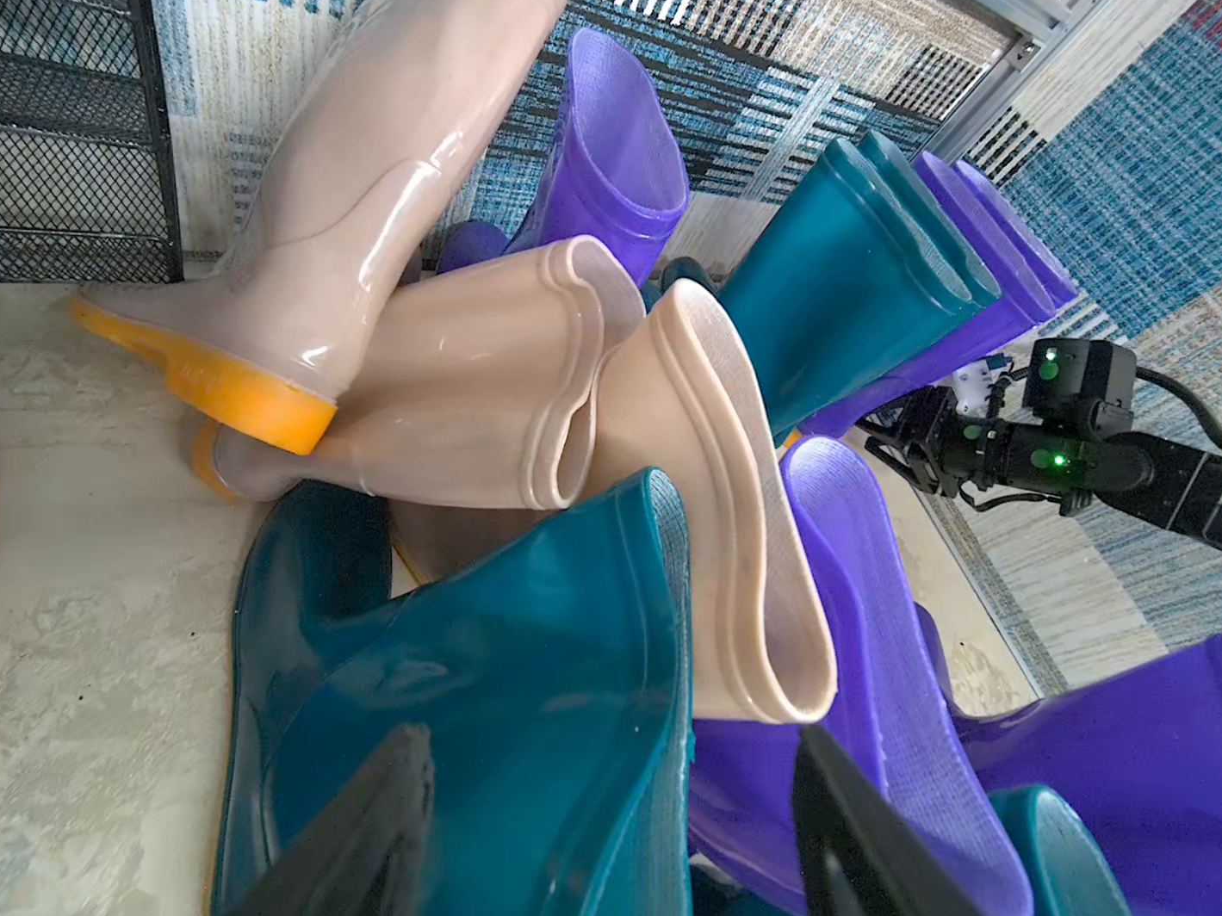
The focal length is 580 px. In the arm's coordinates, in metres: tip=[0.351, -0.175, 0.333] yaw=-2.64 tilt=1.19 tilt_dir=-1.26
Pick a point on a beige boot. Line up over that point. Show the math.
Beige boot: at (254, 337)
Where the gripper would land: (462, 830)
Error right in the image ≈ -0.120 m
Error up in the image ≈ 0.183 m
Image right, in the arm's axes = (cos(yaw), sin(yaw)) = (cos(-2.64), sin(-2.64)) = (-0.877, -0.481)
Image up, in the arm's axes = (-sin(yaw), cos(yaw)) = (0.481, -0.877)
Move = error right × image right + error up × image up = -0.120 × (-0.877, -0.481) + 0.183 × (0.481, -0.877) = (0.193, -0.103) m
Target = tip + move = (0.351, -0.175) + (0.193, -0.103) = (0.544, -0.278) m
Length of the move = √(0.193² + (-0.103)²) = 0.219 m
Lined up before moving (within 0.02 m)? 0.219 ≥ 0.02, so no
